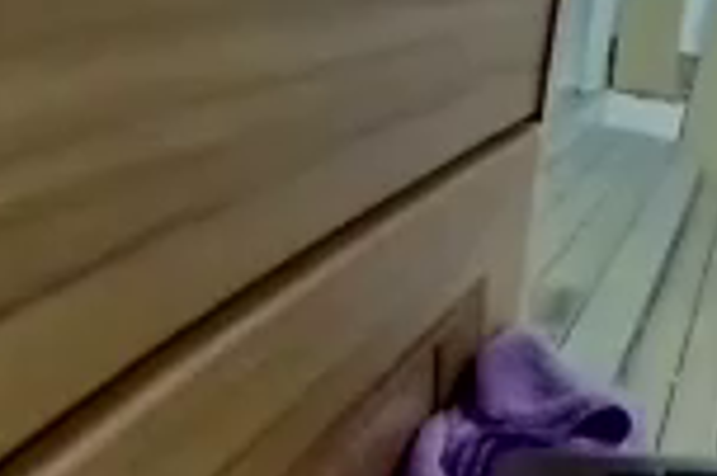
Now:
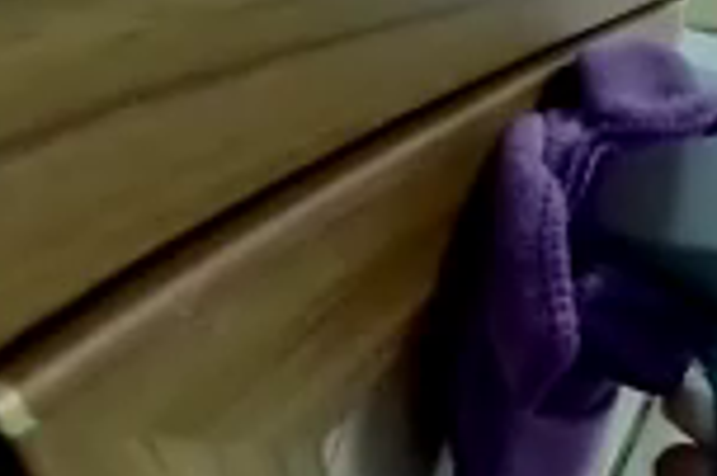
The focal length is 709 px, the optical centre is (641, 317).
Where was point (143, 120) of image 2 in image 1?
moved
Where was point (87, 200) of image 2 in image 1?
moved
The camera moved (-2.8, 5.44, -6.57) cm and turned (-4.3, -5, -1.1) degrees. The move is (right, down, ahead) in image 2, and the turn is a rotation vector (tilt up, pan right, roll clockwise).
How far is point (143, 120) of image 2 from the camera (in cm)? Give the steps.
Same point in image 1: it moved, so can't triangulate
Depth ≈ 6.5 cm
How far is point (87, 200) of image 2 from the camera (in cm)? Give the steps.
Same point in image 1: it moved, so can't triangulate
Depth ≈ 6.1 cm
